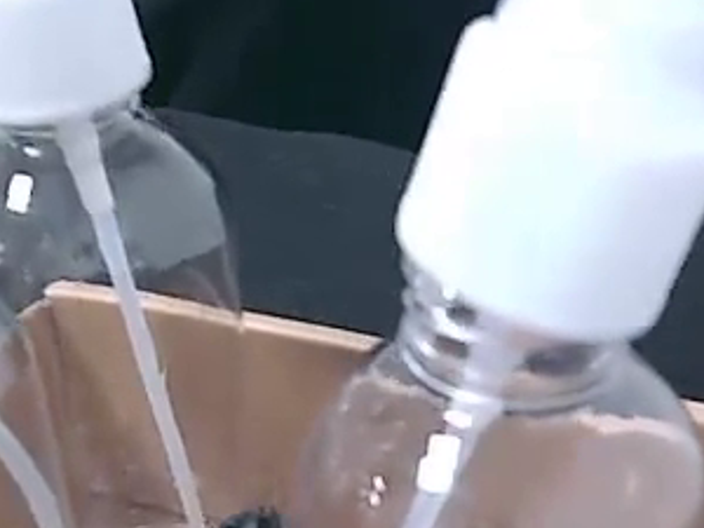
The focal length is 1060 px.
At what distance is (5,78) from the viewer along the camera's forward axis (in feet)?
0.411

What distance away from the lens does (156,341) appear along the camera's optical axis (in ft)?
0.491

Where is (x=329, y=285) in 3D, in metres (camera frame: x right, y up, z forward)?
(-0.006, -0.005, 0.268)

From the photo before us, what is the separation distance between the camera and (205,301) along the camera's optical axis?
152mm

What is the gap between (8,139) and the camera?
132 mm

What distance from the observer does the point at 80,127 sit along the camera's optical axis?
0.430ft

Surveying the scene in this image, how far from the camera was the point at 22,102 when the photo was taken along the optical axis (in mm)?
127

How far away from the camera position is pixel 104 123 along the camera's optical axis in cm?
13.2

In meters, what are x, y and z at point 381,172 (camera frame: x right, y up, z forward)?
(0.008, 0.026, 0.308)

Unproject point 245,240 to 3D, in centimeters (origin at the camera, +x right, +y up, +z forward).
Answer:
(-2.8, 0.6, 28.4)

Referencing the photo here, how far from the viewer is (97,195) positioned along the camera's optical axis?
0.442 feet

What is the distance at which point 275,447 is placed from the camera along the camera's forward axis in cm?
18.3
